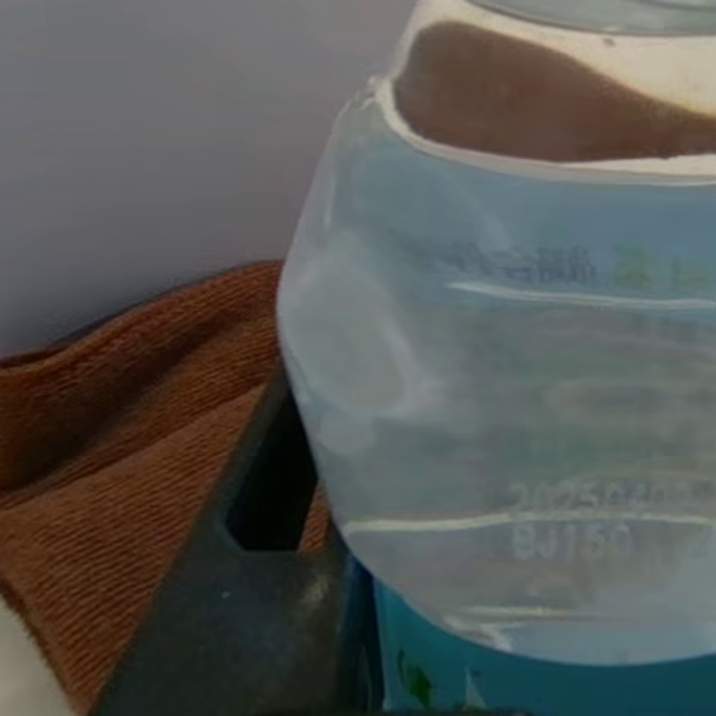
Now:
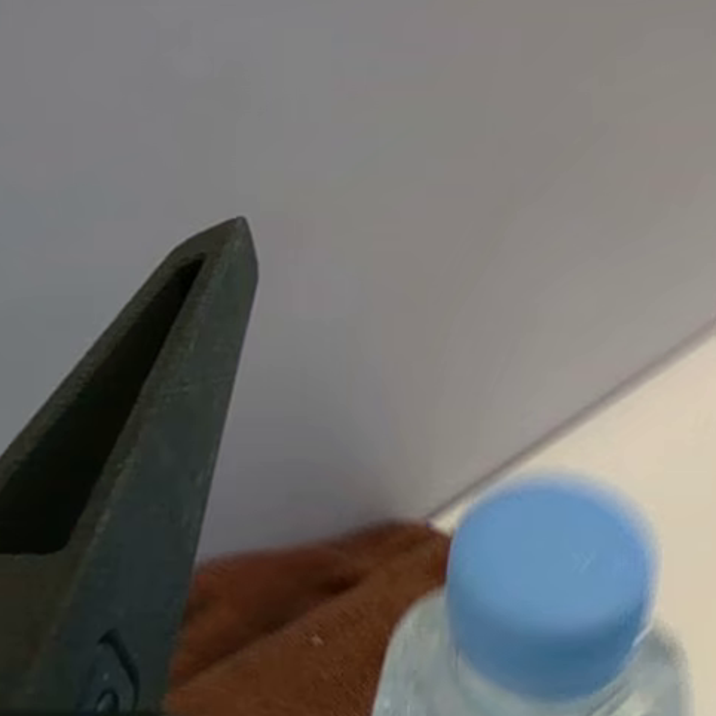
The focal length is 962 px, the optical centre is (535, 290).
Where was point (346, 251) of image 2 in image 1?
out of view
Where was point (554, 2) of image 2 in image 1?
out of view
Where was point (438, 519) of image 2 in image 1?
hidden
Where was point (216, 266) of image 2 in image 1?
on the gripper
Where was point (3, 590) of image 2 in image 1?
on the gripper
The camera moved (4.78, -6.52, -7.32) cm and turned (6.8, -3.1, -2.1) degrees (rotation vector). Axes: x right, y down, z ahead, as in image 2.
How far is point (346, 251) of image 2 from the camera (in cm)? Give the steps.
In image 1: out of view, so can't triangulate
Depth by eye ≈ 29.5 cm
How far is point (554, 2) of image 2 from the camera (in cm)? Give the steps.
In image 1: out of view, so can't triangulate
Depth by eye ≈ 31.1 cm
